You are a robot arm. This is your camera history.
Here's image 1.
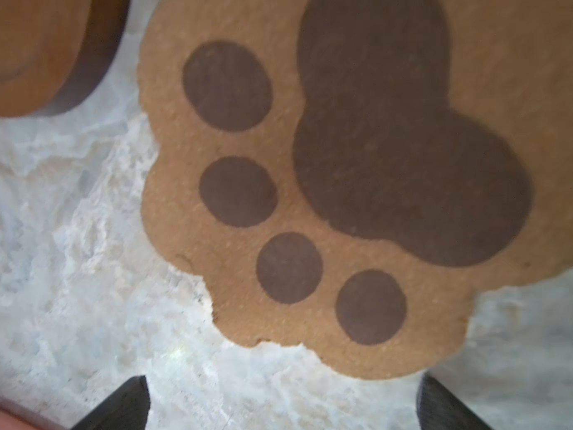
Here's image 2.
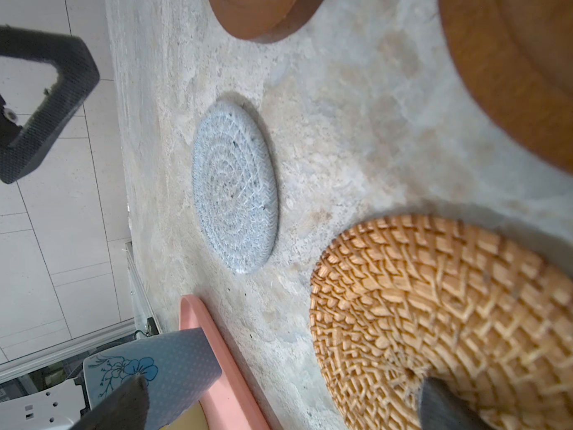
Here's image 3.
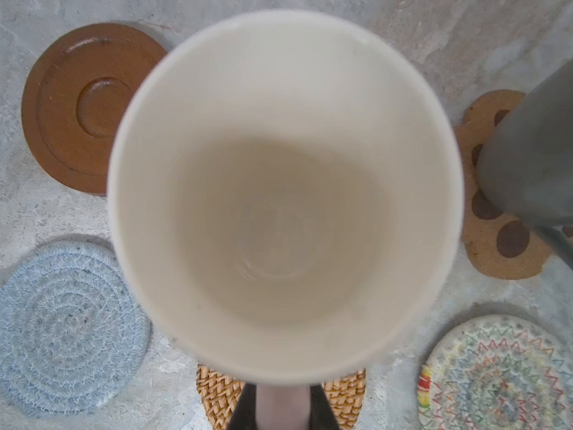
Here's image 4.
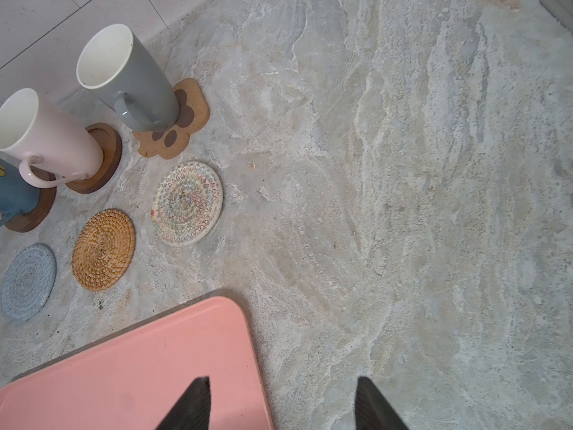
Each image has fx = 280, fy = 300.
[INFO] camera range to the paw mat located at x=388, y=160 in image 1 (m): 0.069
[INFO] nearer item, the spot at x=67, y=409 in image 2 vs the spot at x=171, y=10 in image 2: spot at x=171, y=10 in image 2
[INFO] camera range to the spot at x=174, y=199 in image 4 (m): 0.362
